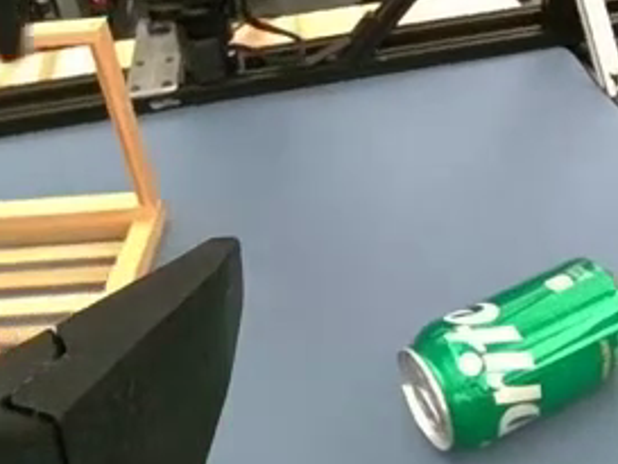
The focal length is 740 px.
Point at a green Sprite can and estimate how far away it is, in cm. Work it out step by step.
Position in the image: (517, 354)
Opposite edges: (492, 297), (548, 414)
Apparent size = √((548 - 492)² + (414 - 297)²) = 130 px
Actual size ≈ 6.4 cm
Depth = focal length · actual size / apparent size = 740 · 6.4 / 130 = 36.4 cm
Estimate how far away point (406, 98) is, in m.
0.685
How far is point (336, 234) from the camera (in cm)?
53.8
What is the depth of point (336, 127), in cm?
65.2
